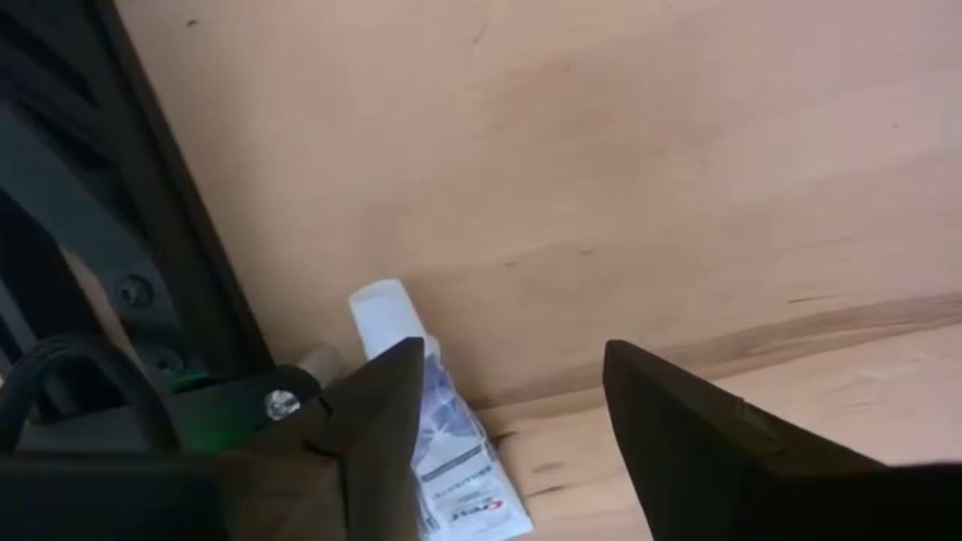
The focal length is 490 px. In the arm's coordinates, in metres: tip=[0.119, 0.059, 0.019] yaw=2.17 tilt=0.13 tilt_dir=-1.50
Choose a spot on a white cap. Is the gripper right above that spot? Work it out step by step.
White cap: pixel (382, 308)
Spot straight below the gripper: (526, 303)
Offset right in the picture ≈ -0.039 m
Offset up in the picture ≈ 0.002 m
Picture right, in the arm's axes = (cos(yaw), sin(yaw)) = (cos(2.17), sin(2.17)) = (-0.564, 0.826)
Picture up, in the arm's axes = (-sin(yaw), cos(yaw)) = (-0.826, -0.564)
Move = offset right · picture right + offset up · picture up = -0.039 · (-0.564, 0.826) + 0.002 · (-0.826, -0.564) = (0.020, -0.033) m
Goal = tip + move = (0.119, 0.059) + (0.020, -0.033) = (0.139, 0.026) m
Distance to move = √(0.020² + (-0.033)²) = 0.039 m
Lined up (within 0.02 m)? 0.039 ≥ 0.02, so no
